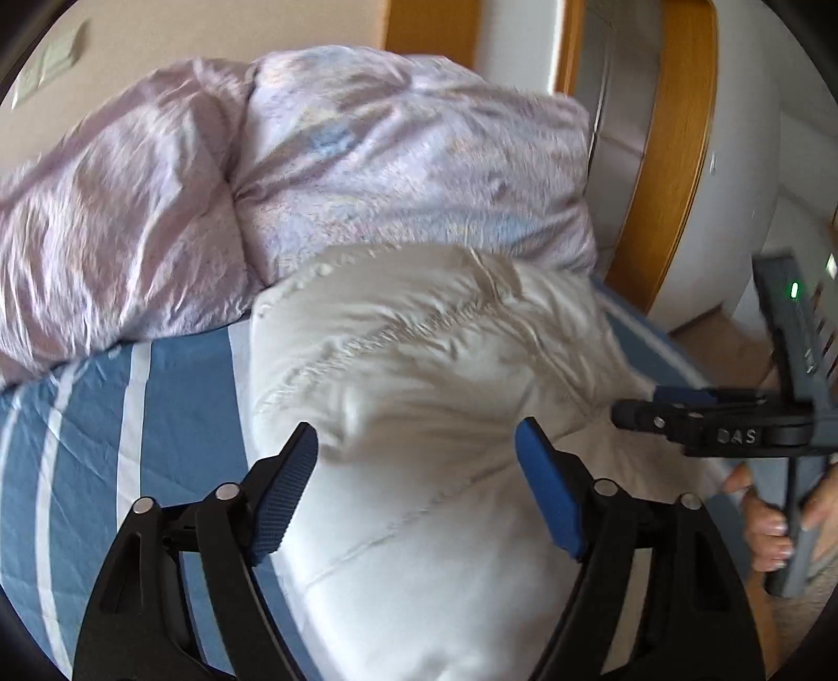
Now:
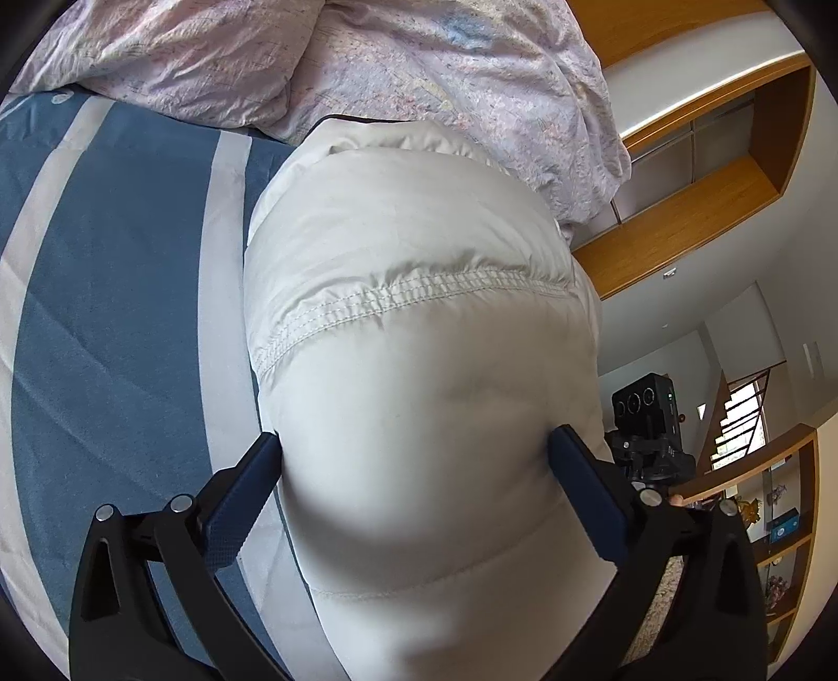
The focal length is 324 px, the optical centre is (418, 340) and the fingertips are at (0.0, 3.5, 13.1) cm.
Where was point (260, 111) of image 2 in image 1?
[245, 299]
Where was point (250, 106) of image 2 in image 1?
[236, 300]
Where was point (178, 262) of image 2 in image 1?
[227, 423]
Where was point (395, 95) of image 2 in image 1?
[320, 228]
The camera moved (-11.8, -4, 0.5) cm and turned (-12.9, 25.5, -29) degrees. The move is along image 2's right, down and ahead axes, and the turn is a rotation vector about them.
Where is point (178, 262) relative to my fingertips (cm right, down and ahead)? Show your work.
Match in image 1: (227, 423)
Lens distortion: too large to triangulate
Depth by eye ≈ 13.4 cm
Right of the camera ≈ -12.7 cm
Down from the camera ≈ -4.2 cm
From the fingertips = (right, down, depth) - fingertips = (-12.7, -4.2, 13.4) - (0.0, 3.5, 13.1) = (-12.7, -7.7, 0.3) cm
Between the fingers? no
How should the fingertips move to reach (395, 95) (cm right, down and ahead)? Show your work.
Match in image 1: (320, 228)
Lens distortion: significant, but it mostly cancels in the depth
Without the rotation = (320, 228) rotated by (12.9, -25.5, 29) degrees = (228, 3)
Parallax in x = 228 - 395 = -167 px
Pixels from centre = 228 - 418 = -190 px
Depth = (focal length × move right - pixels from centre × move ahead) / parallax = (324 × (-11.8) - (-190) × 0.5) / (-167) = (-3823.2 - (-95)) / (-167) = -3728.2 / (-167) = 22.3 cm
Right of the camera ≈ -2.0 cm
Down from the camera ≈ -21.4 cm
From the fingertips = (right, down, depth) - fingertips = (-2.0, -21.4, 22.3) - (0.0, 3.5, 13.1) = (-2.0, -24.9, 9.2) cm
Between the fingers? no
